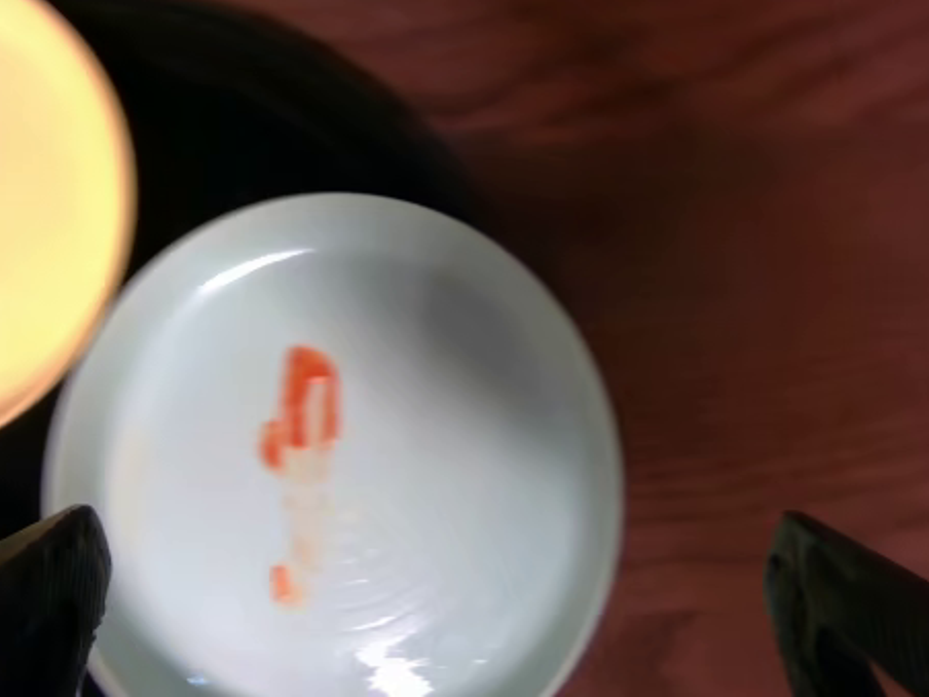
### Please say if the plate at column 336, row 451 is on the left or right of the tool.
left

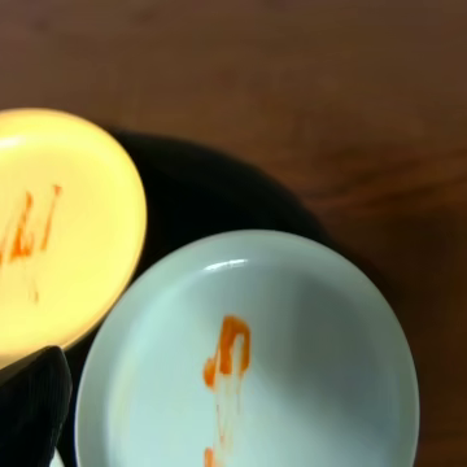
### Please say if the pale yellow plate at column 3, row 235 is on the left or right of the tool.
left

